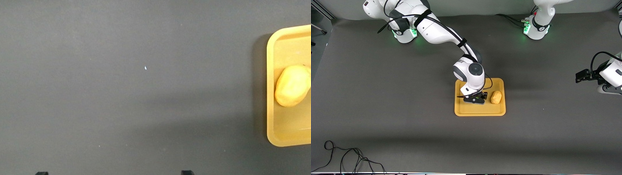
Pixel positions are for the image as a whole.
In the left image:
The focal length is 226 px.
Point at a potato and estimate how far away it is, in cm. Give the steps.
Pixel: (293, 85)
Opposite edges: (282, 105), (303, 65)
Size in pixels = √((303 − 282)² + (105 − 65)²) = 45 px
Actual size ≈ 9.1 cm
Distance from the camera = focal length × actual size ÷ size in pixels = 226 × 9.1 ÷ 45 = 45.7 cm
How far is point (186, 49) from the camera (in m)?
0.500
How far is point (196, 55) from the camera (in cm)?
50.2
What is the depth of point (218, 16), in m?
0.483
